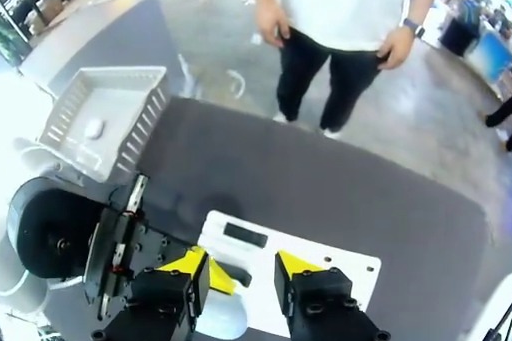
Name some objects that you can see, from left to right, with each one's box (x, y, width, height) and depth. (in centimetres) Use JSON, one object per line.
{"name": "white plastic basket", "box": [39, 67, 131, 117], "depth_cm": 39.6}
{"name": "small white round object", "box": [85, 119, 20, 21], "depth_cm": 38.5}
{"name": "white rectangular plate", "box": [198, 211, 183, 126], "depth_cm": 28.2}

